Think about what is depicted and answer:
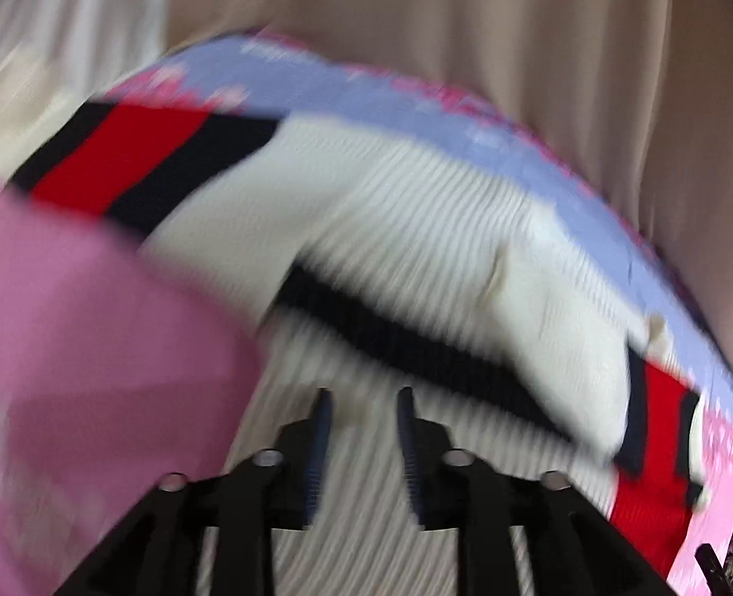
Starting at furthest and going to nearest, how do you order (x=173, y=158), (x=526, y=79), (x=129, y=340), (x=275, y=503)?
(x=526, y=79) > (x=173, y=158) > (x=129, y=340) > (x=275, y=503)

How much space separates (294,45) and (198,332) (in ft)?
1.51

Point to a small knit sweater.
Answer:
(417,223)

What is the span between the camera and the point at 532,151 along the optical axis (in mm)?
440

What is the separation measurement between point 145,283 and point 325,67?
1.240 ft

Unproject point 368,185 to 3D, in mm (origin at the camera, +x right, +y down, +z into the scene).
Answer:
(2, -76, 211)

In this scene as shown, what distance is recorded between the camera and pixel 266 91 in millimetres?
278

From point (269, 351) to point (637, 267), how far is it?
574 millimetres

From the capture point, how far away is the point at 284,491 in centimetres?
6.6

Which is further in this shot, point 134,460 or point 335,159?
point 335,159

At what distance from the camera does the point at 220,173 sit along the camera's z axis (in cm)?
18.8

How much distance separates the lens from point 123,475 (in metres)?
0.10

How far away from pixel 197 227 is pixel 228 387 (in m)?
0.09

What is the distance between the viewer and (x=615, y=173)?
407 millimetres

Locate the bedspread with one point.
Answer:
[74,339]

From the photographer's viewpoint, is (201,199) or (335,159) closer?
(201,199)

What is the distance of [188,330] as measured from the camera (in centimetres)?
14.6

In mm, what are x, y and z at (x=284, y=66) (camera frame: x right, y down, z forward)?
(-105, -304, 336)

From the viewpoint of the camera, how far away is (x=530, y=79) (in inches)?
14.76
